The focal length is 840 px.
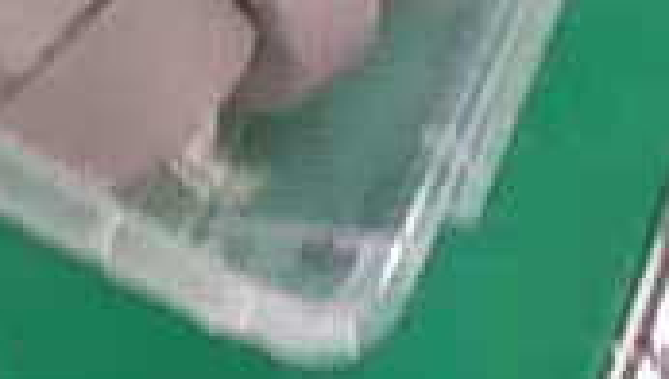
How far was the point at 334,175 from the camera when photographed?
34.6 centimetres

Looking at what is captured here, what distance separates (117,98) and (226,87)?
4.1 cm

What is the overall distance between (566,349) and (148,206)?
30.6cm

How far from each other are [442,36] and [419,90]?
0.026 meters

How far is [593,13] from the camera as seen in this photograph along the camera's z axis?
55.6cm

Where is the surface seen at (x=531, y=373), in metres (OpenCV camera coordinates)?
(0.125, 0.116, 0.530)

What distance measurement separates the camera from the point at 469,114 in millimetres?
313

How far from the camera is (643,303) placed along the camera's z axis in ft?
1.875

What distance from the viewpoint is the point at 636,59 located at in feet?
1.914

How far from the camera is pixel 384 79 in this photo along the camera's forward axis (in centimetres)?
35.7

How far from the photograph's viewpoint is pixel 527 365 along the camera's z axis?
528mm

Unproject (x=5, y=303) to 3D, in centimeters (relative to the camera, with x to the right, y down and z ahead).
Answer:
(-13.6, 4.7, 34.9)

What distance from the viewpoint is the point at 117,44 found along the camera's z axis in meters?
0.272

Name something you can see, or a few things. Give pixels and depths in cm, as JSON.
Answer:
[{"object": "bin wall", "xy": [110, 245], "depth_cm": 22.9}]

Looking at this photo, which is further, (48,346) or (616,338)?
(616,338)

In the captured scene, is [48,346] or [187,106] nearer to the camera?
[187,106]

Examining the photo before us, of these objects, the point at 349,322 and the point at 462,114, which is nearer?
the point at 349,322

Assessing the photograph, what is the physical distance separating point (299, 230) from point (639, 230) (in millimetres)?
336
